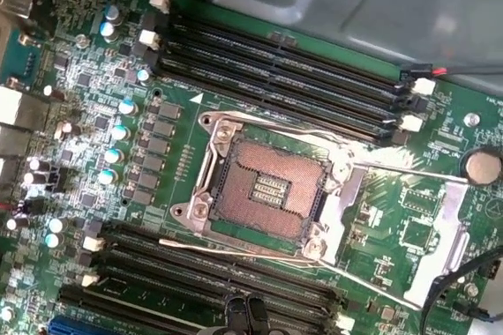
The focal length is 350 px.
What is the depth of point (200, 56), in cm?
19.5
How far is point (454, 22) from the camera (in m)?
0.15
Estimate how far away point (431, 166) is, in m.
0.20
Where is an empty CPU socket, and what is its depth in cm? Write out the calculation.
Pixel: (269, 187)
Edges: (220, 175), (318, 204)
Size in pixels = √((318 - 220)² + (204 - 175)²) = 102 px
True size ≈ 5.9 cm
Distance = focal length · true size / size in pixels = 350 · 5.9 / 102 = 20.2 cm
